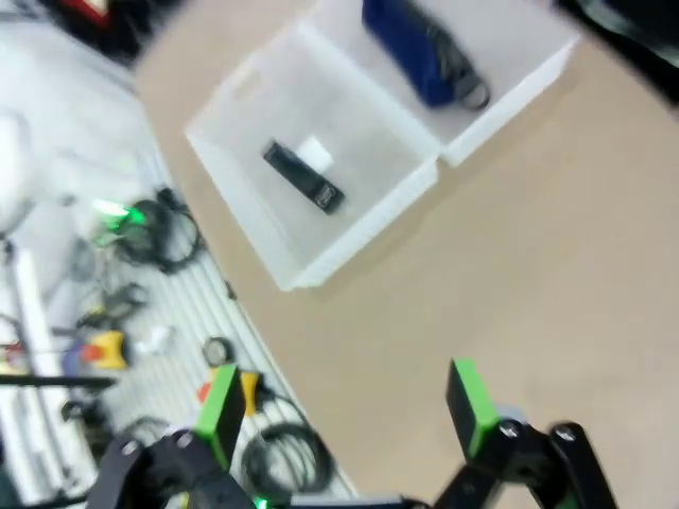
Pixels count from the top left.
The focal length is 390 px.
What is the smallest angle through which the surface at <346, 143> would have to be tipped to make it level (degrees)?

about 1 deg

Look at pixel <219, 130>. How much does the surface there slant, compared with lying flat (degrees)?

about 86 deg

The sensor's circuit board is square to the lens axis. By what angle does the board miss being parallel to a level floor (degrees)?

about 25 deg

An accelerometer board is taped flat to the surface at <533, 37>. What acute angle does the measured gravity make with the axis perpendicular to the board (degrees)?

about 81 deg

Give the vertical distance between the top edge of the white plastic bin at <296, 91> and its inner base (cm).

about 7 cm

